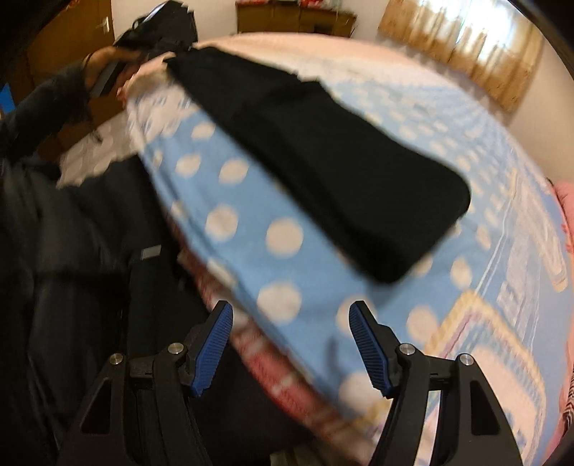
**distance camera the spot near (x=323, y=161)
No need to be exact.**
20cm

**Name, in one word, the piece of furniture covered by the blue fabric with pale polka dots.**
Bed

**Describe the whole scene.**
A dark piece of cloth lies stretched out on a bed with blue, pale-dotted bedding. Black gripper fingers with blue tips reach in from the bottom of the view, and another dark robotic arm appears at the upper left. More dark fabric or padding fills the left side, and patterned fabric is visible on the right.

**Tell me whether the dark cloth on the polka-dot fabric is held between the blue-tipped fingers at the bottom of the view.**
No, the blue-tipped fingers are not holding the dark cloth.

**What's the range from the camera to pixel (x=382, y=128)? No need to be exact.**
26cm

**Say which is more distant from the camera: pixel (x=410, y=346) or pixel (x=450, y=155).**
pixel (x=450, y=155)

